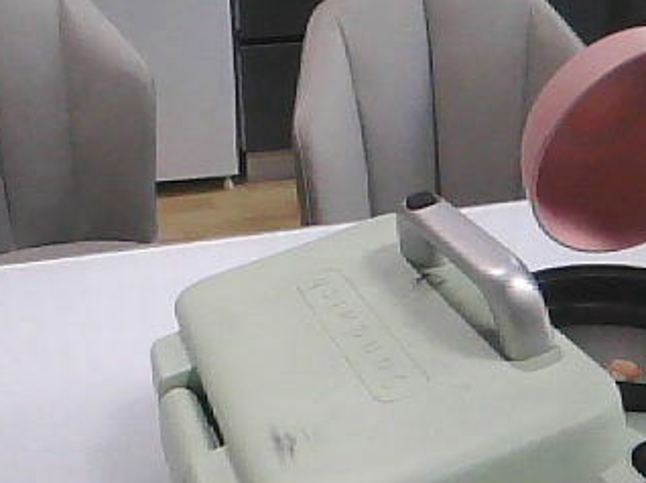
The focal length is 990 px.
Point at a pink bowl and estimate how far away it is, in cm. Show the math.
Position in the image: (628, 145)
Endpoints: (636, 27), (636, 244)
Span in the image = 244 - 27 = 217 px
Physical span ≈ 12.0 cm
Depth = focal length * physical span / span in the image = 990 * 12.0 / 217 = 54.7 cm
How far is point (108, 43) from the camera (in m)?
1.673
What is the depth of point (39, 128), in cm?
171.5
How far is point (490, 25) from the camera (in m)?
1.447
